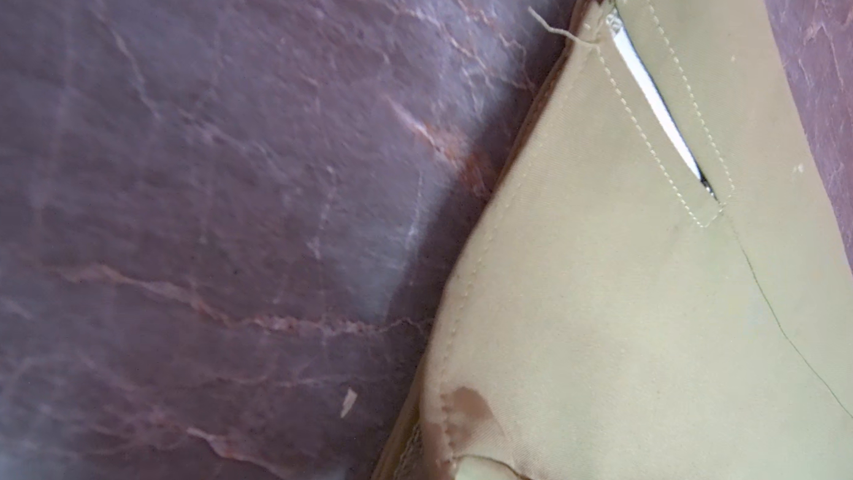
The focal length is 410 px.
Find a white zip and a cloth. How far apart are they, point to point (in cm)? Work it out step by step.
White zip: at (615, 21), depth ≈ 12.4 cm
Cloth: at (639, 301), depth ≈ 14.0 cm
Difference across the image ≈ 8.0 cm
Depth difference = 14.0 - 12.4 = 1.6 cm
Total distance = √(difference across the image² + depth difference²) = √(8.0² + 1.6²) = 8.2 cm
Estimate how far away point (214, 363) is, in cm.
8.3
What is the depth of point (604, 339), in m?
0.131
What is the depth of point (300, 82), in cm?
8.6
